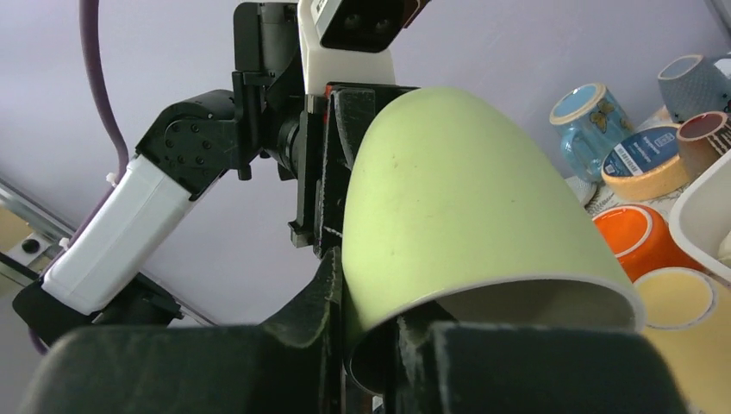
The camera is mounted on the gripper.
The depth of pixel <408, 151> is 11.7 cm.
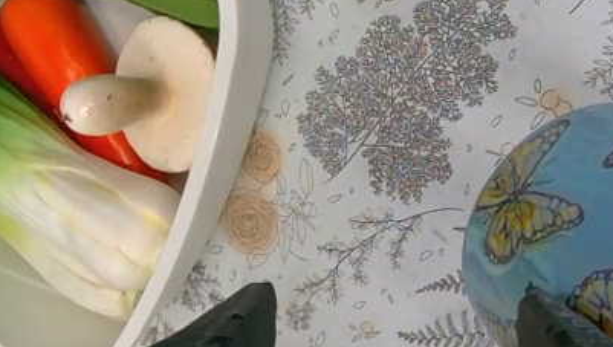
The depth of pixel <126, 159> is 38.4 cm.
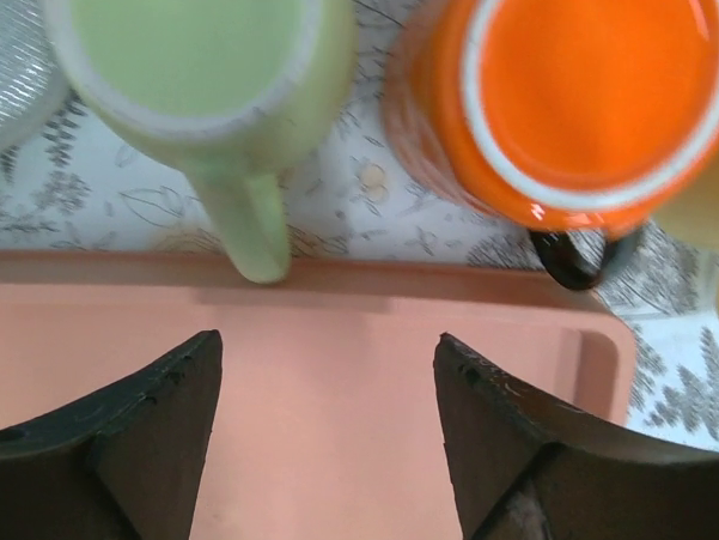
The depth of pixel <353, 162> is 21.3 cm.
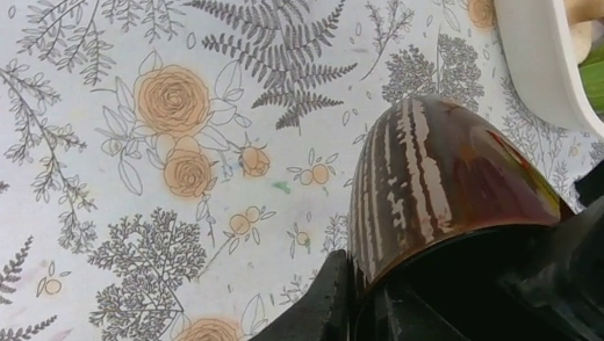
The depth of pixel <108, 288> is 28.3 cm.
